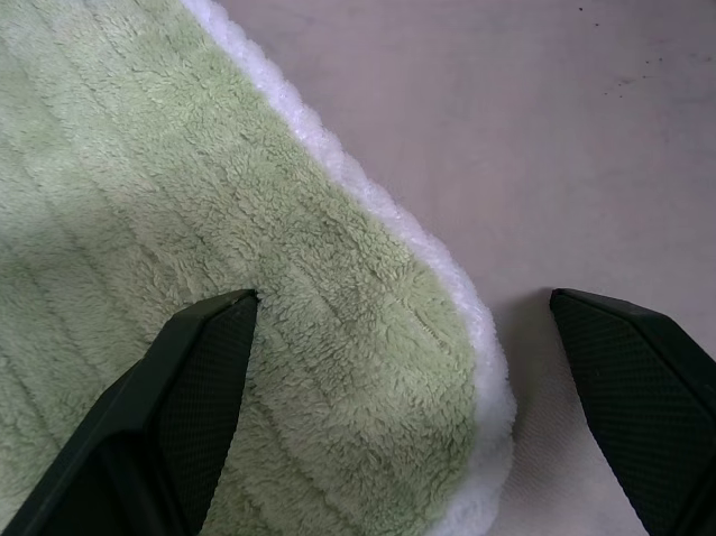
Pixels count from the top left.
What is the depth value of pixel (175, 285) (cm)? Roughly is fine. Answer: 10 centimeters
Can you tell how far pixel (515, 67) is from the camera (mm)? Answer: 121 millimeters
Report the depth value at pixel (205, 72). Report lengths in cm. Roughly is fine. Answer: 11 centimeters
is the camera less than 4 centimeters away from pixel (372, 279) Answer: No
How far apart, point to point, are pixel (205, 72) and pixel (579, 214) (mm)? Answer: 101 millimeters
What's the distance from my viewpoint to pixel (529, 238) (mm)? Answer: 108 millimeters
